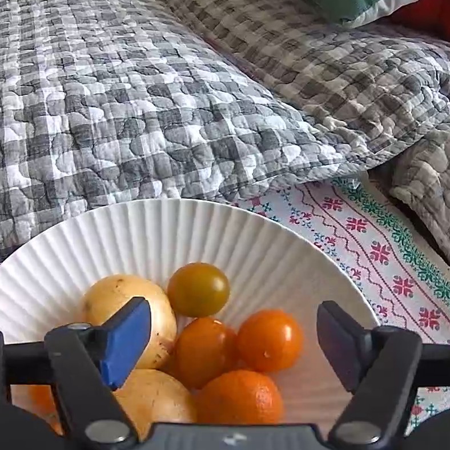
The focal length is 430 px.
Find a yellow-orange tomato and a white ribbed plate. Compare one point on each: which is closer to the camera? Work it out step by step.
Yellow-orange tomato: pixel (270, 338), depth ≈ 18.2 cm
White ribbed plate: pixel (32, 294), depth ≈ 20.4 cm
Depths: 18.2 < 20.4
Closer: yellow-orange tomato
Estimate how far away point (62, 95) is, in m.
0.28
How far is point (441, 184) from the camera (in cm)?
28.5
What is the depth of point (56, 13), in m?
0.43
